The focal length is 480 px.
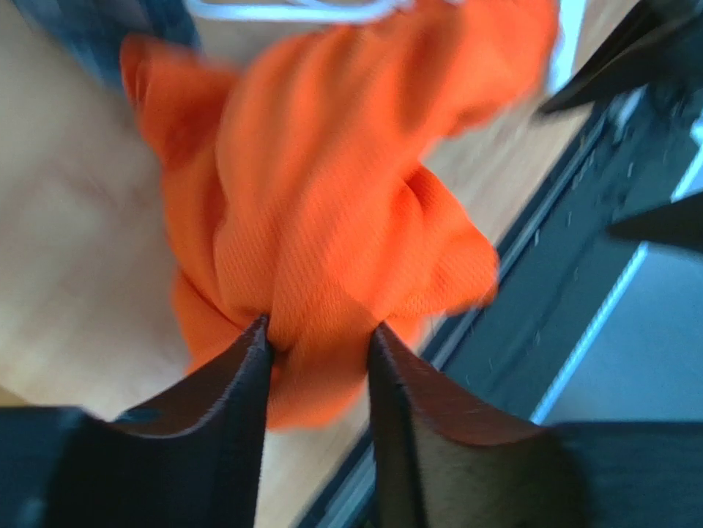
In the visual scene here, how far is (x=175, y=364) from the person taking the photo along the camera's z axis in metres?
0.345

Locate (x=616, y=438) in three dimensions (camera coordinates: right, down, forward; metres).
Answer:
(0.018, 0.012, 0.034)

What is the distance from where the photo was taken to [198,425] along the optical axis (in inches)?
2.62

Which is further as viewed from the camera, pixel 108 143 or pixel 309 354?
pixel 108 143

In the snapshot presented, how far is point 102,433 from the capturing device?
3.9 cm

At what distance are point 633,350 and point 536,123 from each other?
0.275 m

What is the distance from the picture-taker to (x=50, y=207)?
30.7 cm

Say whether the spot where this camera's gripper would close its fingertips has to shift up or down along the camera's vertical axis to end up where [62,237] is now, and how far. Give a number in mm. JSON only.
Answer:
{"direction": "up", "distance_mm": 38}

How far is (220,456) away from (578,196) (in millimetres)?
506

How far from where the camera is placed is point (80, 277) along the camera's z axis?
12.45 inches

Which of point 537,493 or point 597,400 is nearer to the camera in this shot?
point 537,493

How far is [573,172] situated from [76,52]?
454 mm

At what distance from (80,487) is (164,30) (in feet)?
1.086

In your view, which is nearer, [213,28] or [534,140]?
[213,28]

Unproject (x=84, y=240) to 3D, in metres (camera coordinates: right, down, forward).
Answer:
(-0.184, -0.016, 0.316)

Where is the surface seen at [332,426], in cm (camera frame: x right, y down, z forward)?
(-1.6, 13.7, 39.9)

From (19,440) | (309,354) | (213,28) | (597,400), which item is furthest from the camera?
(597,400)

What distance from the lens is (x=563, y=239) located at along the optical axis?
49.2 centimetres

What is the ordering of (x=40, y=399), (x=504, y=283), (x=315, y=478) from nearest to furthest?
(x=40, y=399), (x=315, y=478), (x=504, y=283)

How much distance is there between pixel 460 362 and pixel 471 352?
0.015 meters

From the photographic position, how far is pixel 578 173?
1.647 ft

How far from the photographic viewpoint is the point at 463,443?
0.176 ft

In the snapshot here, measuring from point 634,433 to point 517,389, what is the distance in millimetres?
475

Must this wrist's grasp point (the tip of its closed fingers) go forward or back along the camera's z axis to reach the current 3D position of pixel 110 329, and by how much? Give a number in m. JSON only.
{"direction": "forward", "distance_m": 0.177}

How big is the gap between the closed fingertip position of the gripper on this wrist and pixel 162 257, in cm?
23.0

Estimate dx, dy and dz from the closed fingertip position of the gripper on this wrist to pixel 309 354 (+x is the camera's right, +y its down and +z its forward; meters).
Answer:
(-0.003, 0.007, -0.007)

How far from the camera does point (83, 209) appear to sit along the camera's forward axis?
0.316 m
